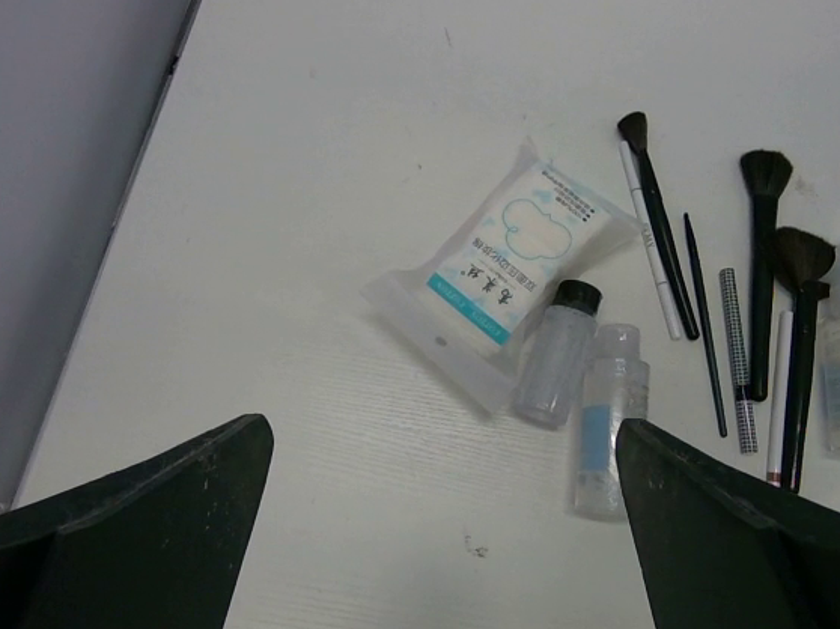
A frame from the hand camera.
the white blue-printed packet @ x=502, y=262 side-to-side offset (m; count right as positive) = +0.027
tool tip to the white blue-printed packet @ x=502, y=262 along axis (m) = 0.196
